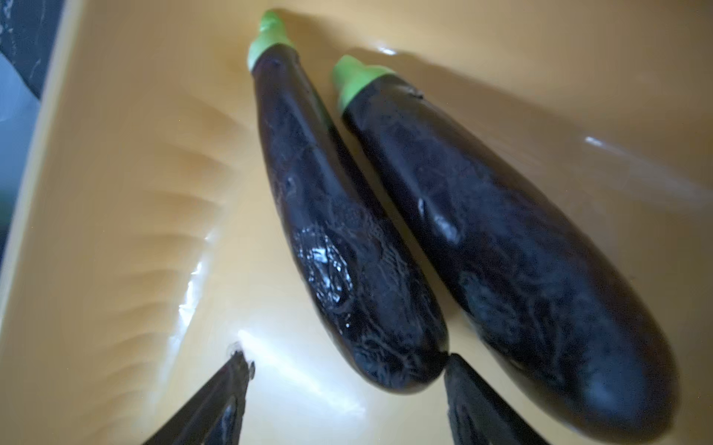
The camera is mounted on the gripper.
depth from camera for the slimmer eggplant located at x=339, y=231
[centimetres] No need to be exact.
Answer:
Estimated at 8 centimetres.
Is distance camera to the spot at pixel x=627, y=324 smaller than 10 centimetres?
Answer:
yep
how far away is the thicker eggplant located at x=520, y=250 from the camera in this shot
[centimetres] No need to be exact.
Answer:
I'd estimate 7 centimetres.
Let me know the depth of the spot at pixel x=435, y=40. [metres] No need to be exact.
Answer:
Roughly 0.10 metres.
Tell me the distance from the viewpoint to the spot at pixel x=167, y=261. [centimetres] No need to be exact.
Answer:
13 centimetres.
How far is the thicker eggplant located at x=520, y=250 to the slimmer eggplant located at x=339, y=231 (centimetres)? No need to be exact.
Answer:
My estimate is 5 centimetres.
